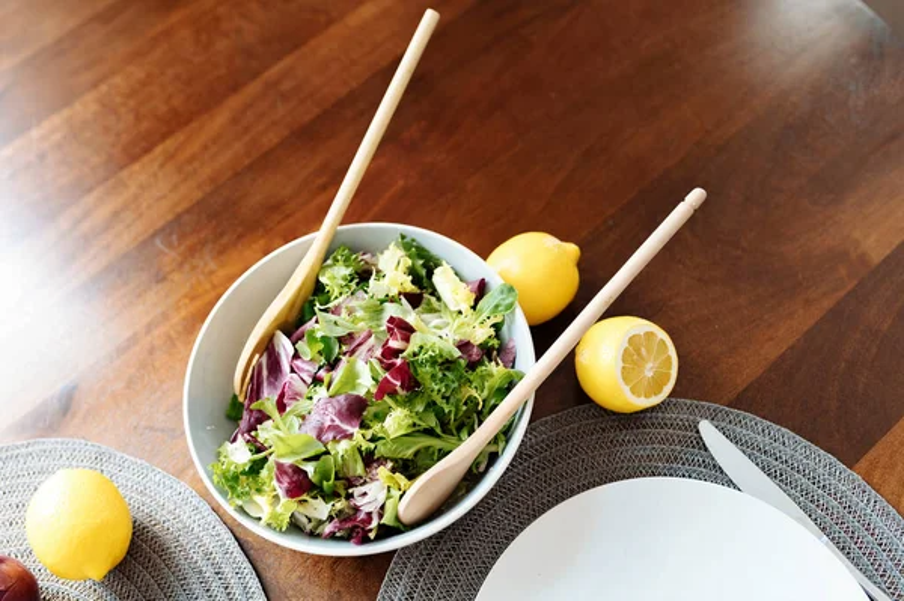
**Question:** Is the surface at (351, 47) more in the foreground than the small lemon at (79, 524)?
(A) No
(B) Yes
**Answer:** A

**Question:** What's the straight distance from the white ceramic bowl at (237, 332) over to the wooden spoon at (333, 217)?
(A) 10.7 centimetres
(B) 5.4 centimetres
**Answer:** A

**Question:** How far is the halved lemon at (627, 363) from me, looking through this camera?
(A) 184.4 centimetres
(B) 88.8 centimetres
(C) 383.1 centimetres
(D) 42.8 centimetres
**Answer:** B

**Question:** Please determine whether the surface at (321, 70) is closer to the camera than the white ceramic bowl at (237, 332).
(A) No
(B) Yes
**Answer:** A

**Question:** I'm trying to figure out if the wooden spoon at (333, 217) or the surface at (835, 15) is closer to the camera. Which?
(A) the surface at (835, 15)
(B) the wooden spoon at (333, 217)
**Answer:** B

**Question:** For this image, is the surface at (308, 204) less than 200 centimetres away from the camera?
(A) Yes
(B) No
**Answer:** A

